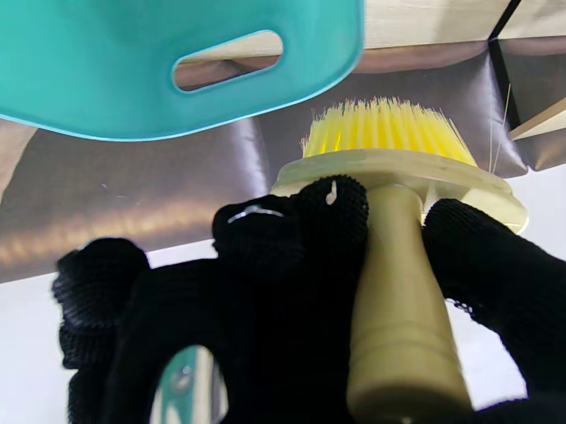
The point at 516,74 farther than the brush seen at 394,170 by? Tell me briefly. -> By about 15.5in.
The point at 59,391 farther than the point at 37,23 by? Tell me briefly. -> By about 5.6in.
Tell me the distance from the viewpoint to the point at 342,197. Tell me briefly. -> Approximately 2.9in.
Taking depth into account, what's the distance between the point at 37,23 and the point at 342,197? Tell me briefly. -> Approximately 7.7in.
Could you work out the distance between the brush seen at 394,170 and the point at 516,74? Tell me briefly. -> They're about 21.5in apart.
